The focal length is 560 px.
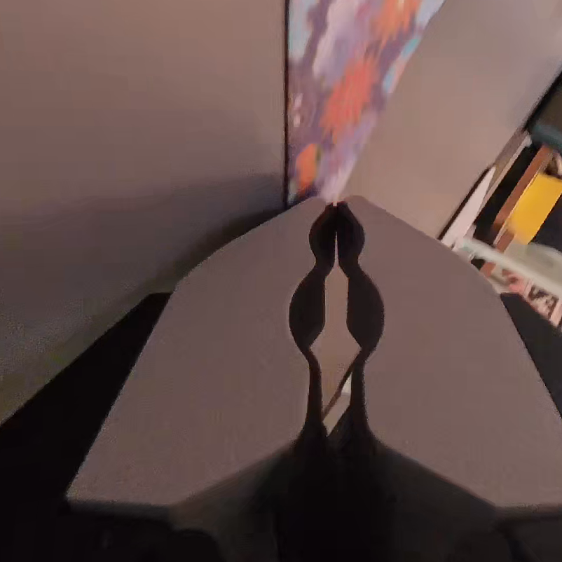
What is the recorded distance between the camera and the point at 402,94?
0.159 m

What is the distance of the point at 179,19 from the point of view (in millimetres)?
70

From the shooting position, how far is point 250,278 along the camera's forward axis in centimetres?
10.1

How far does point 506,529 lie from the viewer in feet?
0.204

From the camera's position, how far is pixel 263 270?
0.102m

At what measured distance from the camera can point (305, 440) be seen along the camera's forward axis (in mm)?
73

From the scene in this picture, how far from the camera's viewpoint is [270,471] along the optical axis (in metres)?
0.071

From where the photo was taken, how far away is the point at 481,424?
7.3 cm
